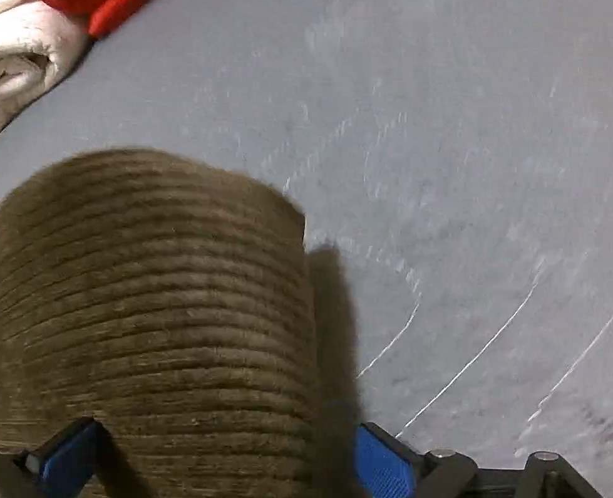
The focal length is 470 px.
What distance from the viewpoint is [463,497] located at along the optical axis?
0.257ft

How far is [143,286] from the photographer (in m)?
0.14

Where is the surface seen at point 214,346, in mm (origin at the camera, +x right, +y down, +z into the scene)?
(-27, 28, 133)

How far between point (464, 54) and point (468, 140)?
80mm

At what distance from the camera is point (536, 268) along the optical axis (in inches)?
7.54

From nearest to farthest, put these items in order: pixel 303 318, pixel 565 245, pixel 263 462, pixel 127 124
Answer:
pixel 263 462, pixel 303 318, pixel 565 245, pixel 127 124

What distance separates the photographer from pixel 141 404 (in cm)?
12.4

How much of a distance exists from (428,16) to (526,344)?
0.853ft

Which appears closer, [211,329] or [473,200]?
[211,329]

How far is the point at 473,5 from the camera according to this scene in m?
0.30

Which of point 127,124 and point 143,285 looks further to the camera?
point 127,124

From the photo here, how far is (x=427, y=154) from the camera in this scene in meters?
0.26

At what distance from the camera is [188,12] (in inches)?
23.63

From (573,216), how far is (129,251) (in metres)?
0.19

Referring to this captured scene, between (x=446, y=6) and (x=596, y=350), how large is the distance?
0.27 metres

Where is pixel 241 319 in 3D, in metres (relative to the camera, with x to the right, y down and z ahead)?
(-0.020, 0.021, 0.141)

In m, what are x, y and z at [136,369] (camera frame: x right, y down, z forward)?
(-0.049, 0.035, 0.128)

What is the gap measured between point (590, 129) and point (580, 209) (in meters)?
0.05

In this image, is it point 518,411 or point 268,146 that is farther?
point 268,146

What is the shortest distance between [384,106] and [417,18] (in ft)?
0.33

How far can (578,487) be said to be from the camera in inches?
2.85

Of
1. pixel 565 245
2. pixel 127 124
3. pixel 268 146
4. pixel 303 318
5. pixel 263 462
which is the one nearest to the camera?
pixel 263 462

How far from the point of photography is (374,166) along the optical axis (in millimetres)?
271
